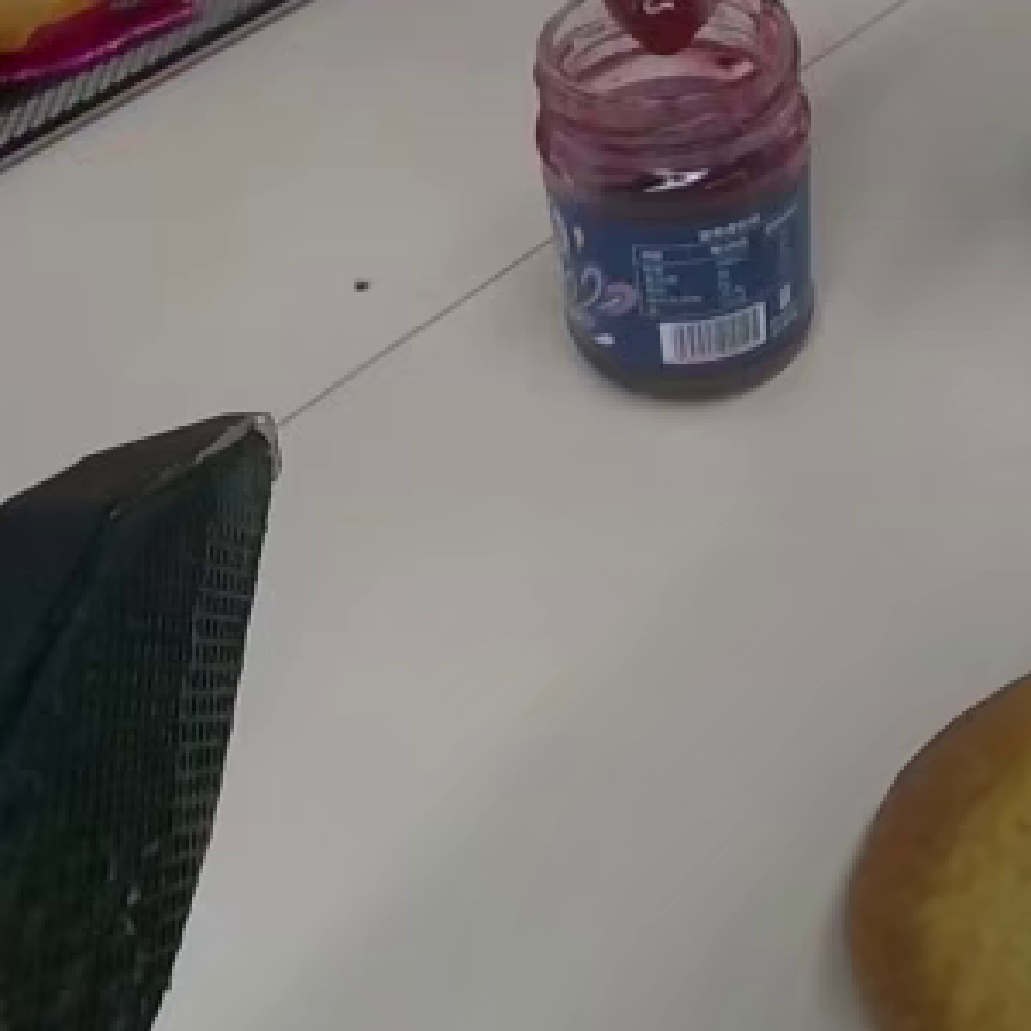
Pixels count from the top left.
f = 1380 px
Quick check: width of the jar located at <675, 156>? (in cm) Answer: 5.4 centimetres
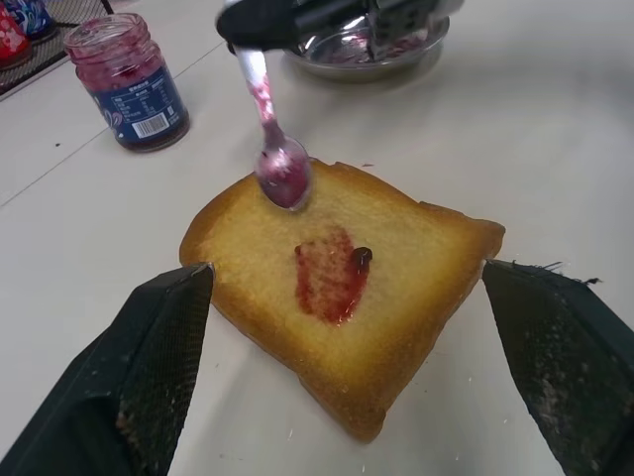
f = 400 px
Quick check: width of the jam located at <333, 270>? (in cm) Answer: 3.3 centimetres
